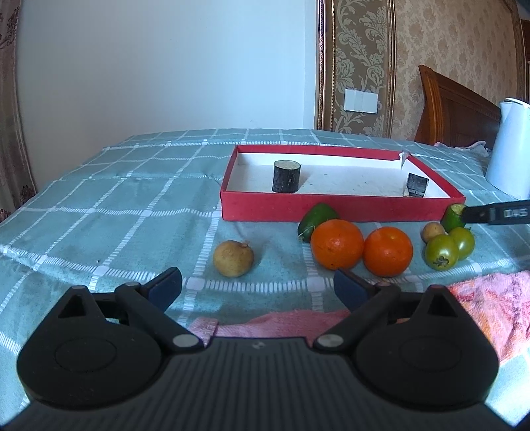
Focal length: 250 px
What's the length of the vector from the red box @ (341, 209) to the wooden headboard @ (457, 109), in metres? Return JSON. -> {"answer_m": 1.401}
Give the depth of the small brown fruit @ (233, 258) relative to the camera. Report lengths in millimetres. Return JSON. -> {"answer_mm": 179}
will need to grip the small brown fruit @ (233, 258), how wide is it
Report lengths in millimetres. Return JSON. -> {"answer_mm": 31}
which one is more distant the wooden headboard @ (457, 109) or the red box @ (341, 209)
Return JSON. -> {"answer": "wooden headboard"}
